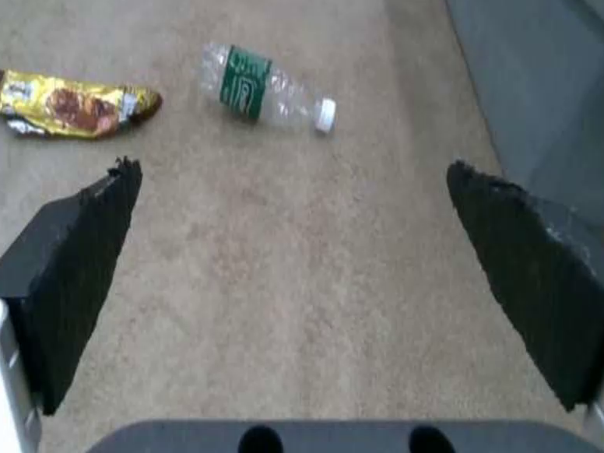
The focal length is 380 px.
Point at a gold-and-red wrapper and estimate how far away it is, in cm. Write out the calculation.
Pixel: (75, 106)
Edge pixels: (68, 138), (76, 81)
Apparent size = √((76 - 68)² + (138 - 81)²) = 58 px
True size ≈ 7.2 cm
Distance from the camera = focal length × true size / apparent size = 380 × 7.2 / 58 = 47.2 cm
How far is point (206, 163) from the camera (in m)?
0.46
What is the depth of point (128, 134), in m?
0.47
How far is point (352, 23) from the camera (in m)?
0.69
